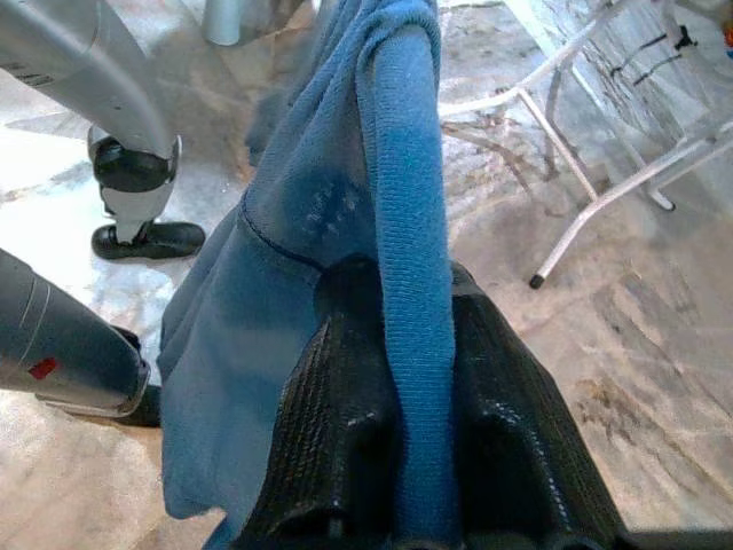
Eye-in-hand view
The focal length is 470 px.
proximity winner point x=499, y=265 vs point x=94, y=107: Point x=94, y=107.
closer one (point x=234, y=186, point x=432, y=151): Point x=432, y=151.
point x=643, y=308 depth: 114cm.
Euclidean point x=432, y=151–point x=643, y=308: 127cm.
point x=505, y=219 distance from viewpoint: 111cm.
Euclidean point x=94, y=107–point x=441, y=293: 41cm.
